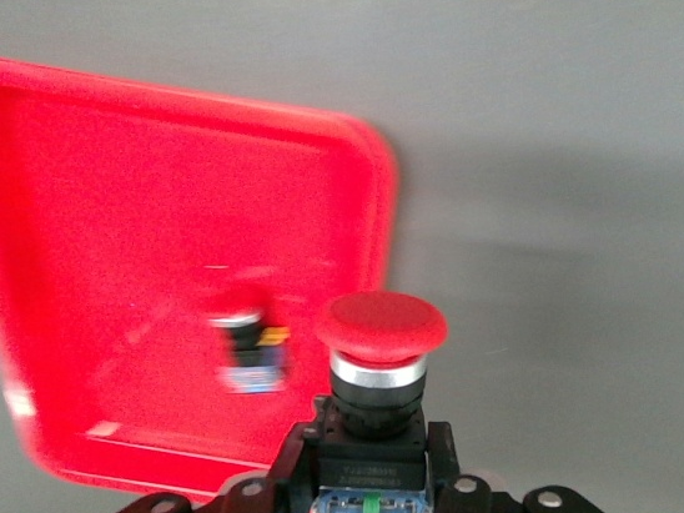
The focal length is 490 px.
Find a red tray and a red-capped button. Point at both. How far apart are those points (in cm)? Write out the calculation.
Red tray: at (151, 200), depth ≈ 31.6 cm
Red-capped button: at (383, 328), depth ≈ 14.0 cm
Difference in the image plane ≈ 17.4 cm
Depth difference = 31.6 − 14.0 = 17.6 cm
Total distance = √(difference in the image plane² + depth difference²) = √(17.4² + 17.6²) = 24.7 cm
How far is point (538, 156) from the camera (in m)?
0.291
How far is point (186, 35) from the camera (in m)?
0.272
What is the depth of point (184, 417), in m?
0.400
